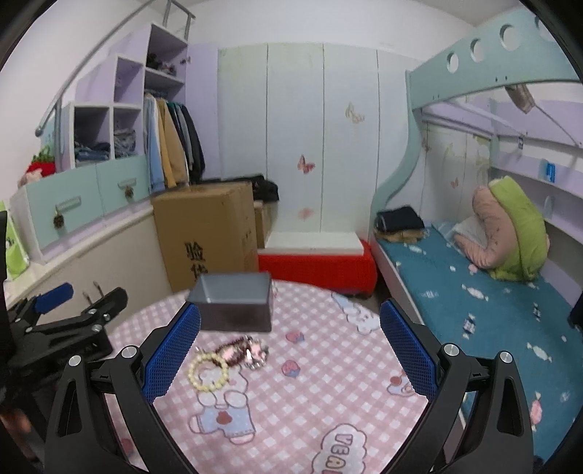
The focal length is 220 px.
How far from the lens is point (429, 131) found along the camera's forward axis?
131.5 cm

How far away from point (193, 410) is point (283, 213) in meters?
1.559

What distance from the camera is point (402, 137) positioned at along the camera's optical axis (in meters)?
1.378

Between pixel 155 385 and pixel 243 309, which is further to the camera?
pixel 243 309

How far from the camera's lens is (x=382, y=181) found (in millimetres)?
1530

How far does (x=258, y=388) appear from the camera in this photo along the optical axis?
0.867 feet

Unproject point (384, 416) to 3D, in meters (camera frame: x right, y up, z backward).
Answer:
(0.125, -0.222, -0.204)

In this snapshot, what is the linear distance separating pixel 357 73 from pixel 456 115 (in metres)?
0.850

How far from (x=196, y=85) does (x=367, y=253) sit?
1746mm

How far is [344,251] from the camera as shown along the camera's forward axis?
1431mm

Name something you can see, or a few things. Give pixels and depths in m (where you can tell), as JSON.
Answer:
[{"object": "round table", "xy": [328, 408], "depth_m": 0.230}, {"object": "dark bead strand", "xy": [233, 348]}, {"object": "open grey tin", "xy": [235, 304], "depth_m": 0.345}]

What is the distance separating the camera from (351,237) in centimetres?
160.5

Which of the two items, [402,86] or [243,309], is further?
[402,86]

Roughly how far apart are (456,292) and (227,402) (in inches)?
42.58

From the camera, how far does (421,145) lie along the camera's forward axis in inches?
53.98

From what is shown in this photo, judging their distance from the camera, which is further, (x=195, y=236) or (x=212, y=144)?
(x=212, y=144)

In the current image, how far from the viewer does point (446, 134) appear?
4.237 feet

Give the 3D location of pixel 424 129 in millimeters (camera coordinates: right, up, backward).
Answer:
(1037, 854, -1316)
